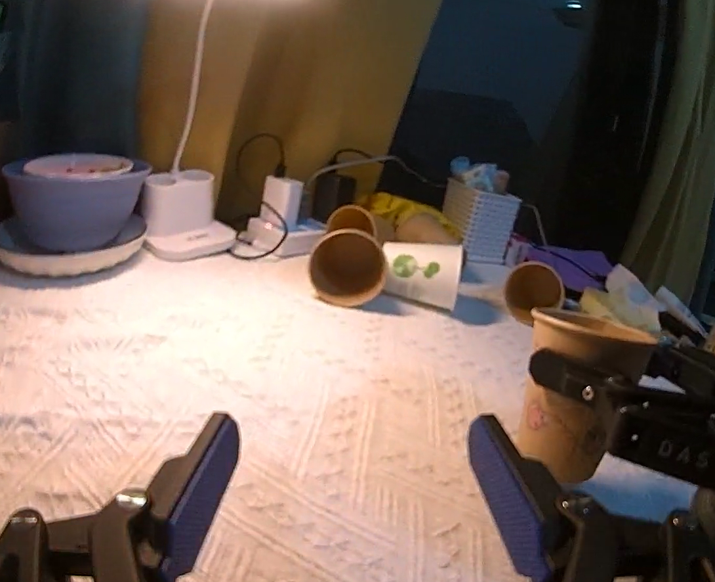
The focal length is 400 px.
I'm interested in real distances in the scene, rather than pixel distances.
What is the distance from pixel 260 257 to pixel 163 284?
0.409ft

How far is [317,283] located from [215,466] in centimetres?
29.0

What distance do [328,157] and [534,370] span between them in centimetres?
42.4

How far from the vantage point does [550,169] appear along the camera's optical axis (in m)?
1.02

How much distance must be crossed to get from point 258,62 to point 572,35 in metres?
1.02

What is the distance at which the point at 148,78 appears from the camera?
1.166ft

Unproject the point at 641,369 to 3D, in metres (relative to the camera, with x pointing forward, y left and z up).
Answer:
(0.163, -0.143, -0.036)

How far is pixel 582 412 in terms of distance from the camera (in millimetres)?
167

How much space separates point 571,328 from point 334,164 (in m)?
0.43

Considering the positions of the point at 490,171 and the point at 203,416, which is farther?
the point at 490,171

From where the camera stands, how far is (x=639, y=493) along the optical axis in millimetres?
209

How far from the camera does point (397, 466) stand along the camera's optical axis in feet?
0.68

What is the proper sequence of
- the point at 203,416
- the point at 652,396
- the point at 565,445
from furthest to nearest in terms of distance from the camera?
the point at 203,416
the point at 565,445
the point at 652,396

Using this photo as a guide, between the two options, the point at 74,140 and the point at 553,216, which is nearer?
the point at 74,140

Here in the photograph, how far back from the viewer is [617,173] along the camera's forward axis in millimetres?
995

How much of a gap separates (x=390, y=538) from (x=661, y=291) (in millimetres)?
629

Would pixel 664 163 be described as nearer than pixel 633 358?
No

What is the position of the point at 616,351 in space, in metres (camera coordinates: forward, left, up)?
(0.157, -0.120, -0.026)

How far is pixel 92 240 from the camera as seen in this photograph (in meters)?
0.32

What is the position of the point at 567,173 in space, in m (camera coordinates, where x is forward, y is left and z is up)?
(1.083, -0.642, 0.372)

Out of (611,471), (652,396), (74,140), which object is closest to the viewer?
(652,396)

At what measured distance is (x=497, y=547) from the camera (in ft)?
0.54

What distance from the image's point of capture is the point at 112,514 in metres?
0.06
